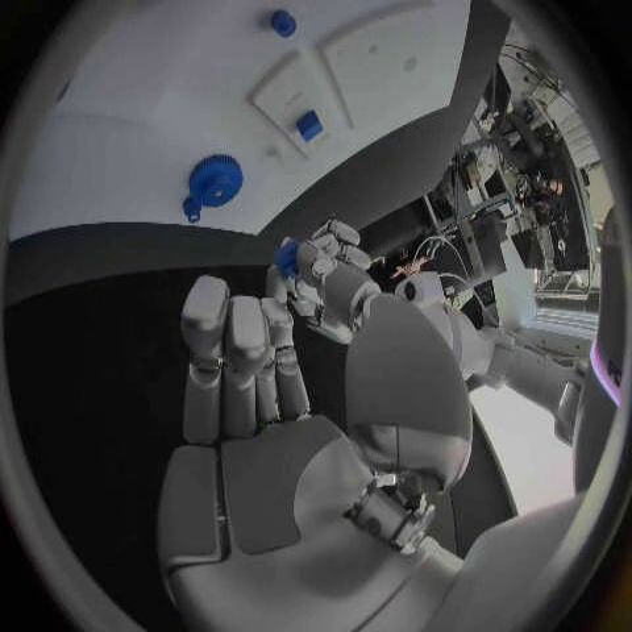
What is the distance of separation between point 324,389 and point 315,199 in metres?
1.111

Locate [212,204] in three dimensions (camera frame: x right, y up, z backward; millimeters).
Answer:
(-115, 104, -175)

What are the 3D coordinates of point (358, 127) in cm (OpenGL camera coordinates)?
(6.1, 19.2, -17.3)

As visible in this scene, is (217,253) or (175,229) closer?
(175,229)

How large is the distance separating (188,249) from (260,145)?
0.685 feet

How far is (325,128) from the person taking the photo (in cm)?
16.2

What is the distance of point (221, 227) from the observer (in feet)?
0.842

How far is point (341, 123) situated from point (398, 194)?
37.1 cm

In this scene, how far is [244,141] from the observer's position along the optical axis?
0.456 feet

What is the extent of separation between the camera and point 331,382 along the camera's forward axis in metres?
1.351

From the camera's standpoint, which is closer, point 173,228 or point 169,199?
point 169,199

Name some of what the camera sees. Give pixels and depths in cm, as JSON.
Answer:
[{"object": "blue gear", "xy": [211, 178], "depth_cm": 14.6}]

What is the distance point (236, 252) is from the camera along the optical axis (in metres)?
0.387

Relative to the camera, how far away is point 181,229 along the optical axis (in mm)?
213

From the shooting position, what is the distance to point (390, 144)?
22.2cm

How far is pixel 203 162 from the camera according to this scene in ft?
0.437

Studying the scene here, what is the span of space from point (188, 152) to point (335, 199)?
30.5 cm

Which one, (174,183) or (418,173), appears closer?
(174,183)
